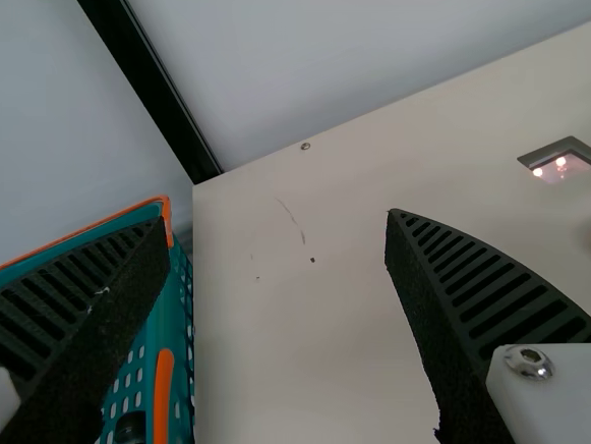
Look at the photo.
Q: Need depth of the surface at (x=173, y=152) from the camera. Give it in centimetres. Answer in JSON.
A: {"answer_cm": 53}
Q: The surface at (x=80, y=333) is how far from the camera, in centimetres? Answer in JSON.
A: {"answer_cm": 8}
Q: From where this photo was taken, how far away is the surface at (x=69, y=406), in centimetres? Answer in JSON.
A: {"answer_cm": 8}
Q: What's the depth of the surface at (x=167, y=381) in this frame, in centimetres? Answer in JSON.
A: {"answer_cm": 27}
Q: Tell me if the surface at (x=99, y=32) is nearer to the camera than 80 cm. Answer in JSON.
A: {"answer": true}
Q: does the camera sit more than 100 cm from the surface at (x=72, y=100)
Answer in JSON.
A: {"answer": false}
